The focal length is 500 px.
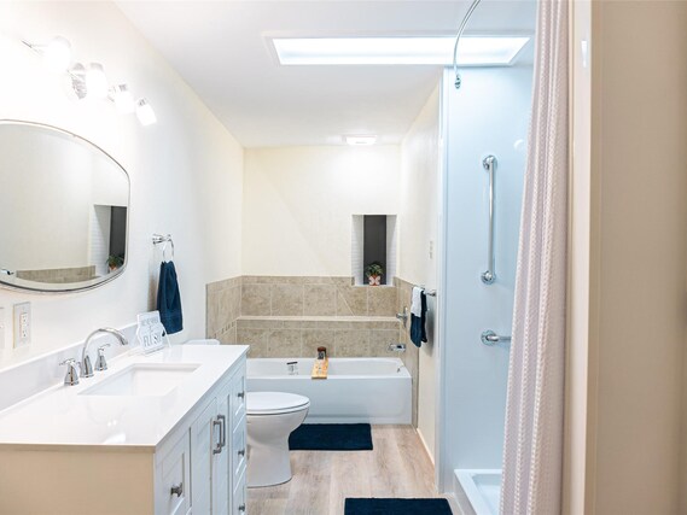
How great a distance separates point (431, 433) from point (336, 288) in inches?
76.0

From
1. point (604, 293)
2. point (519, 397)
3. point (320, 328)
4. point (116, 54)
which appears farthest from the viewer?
point (320, 328)

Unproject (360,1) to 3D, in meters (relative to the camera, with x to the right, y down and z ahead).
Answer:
(0.07, -1.05, 2.04)

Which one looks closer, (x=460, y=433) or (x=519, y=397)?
(x=519, y=397)

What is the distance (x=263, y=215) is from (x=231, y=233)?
596mm

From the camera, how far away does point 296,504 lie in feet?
8.97

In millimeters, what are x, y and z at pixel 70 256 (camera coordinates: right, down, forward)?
(-963, -4, 1745)

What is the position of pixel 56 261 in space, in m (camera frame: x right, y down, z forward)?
(-0.96, 0.01, 1.66)

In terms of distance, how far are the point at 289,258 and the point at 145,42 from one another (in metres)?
2.76

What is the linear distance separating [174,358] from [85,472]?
954mm

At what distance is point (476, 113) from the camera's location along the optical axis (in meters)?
2.80

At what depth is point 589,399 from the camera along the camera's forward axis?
1039 millimetres

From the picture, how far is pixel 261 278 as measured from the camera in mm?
4874

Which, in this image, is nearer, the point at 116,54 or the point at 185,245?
the point at 116,54

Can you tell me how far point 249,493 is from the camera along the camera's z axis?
286cm

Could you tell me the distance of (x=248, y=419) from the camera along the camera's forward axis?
113 inches

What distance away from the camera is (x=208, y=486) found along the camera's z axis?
1.66 meters

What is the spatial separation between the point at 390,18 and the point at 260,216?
9.77ft

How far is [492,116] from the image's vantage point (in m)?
2.81

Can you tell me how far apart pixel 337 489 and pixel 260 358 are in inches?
74.9

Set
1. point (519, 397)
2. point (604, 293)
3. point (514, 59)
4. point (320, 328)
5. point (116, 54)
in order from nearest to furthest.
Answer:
1. point (604, 293)
2. point (519, 397)
3. point (116, 54)
4. point (514, 59)
5. point (320, 328)

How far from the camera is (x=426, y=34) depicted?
2344 mm

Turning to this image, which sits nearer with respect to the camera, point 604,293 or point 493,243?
point 604,293
